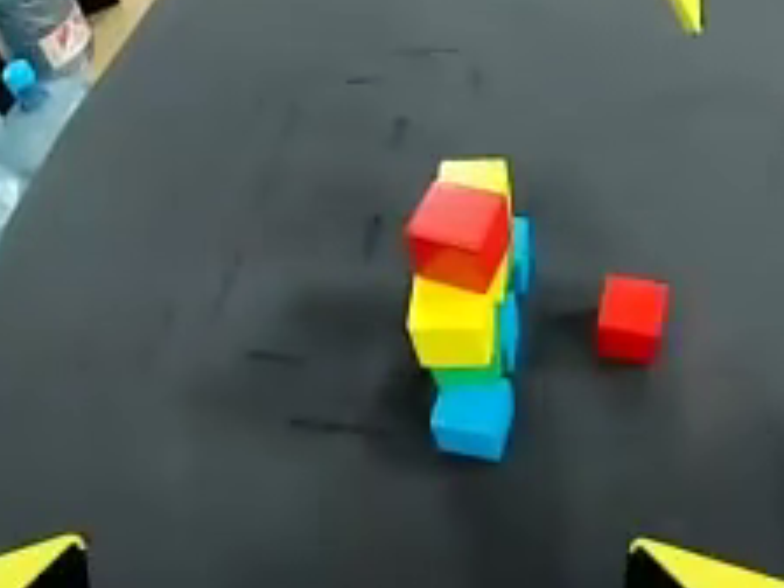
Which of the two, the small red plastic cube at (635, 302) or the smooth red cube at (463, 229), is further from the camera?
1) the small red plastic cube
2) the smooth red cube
1) the small red plastic cube
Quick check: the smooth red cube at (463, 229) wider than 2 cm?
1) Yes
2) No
1) Yes
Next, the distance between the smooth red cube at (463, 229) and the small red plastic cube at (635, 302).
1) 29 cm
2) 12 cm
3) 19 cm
2) 12 cm
